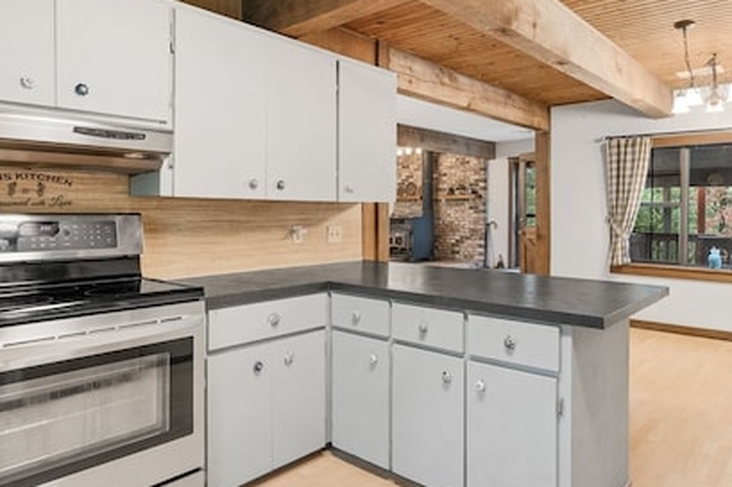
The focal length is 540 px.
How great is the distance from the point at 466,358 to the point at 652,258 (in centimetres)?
435

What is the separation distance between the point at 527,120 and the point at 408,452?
14.0 feet

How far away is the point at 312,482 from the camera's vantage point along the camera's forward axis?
2580 millimetres

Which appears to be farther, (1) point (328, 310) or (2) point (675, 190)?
(2) point (675, 190)

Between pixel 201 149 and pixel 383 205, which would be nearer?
pixel 201 149

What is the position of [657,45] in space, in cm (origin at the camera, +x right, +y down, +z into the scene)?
(217, -148, 367)

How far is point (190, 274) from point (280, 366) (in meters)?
0.72

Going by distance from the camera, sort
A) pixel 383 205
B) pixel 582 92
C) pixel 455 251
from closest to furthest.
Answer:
pixel 383 205
pixel 582 92
pixel 455 251

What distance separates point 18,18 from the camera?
205cm

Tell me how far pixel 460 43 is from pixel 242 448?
2.96 meters

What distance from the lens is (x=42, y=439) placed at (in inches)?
76.2

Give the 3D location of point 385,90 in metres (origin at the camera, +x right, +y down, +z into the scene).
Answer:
(0.13, -0.95, 3.29)

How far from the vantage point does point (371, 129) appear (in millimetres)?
3217

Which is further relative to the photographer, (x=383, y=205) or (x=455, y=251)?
(x=455, y=251)

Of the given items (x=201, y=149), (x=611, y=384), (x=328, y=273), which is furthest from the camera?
(x=328, y=273)

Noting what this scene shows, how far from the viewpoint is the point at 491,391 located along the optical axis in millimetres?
2073

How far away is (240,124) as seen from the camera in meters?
2.64

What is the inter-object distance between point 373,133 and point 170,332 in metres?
1.65

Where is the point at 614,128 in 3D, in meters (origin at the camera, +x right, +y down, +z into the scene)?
(2.70, -1.25, 5.45)

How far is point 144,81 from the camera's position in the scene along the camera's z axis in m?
2.34

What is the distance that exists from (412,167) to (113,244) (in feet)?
27.7

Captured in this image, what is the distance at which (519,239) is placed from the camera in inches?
374

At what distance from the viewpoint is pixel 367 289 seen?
2510mm
